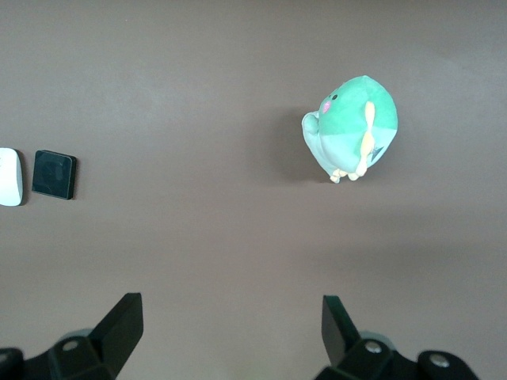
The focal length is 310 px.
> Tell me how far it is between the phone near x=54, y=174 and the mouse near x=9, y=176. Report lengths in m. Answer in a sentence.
The vector from the phone near x=54, y=174 to the mouse near x=9, y=176 has a length of 0.088 meters.
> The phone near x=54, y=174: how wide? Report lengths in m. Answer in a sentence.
The phone near x=54, y=174 is approximately 0.079 meters in width.
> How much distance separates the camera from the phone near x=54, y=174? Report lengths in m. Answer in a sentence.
The photo places the phone near x=54, y=174 at a depth of 0.579 meters.
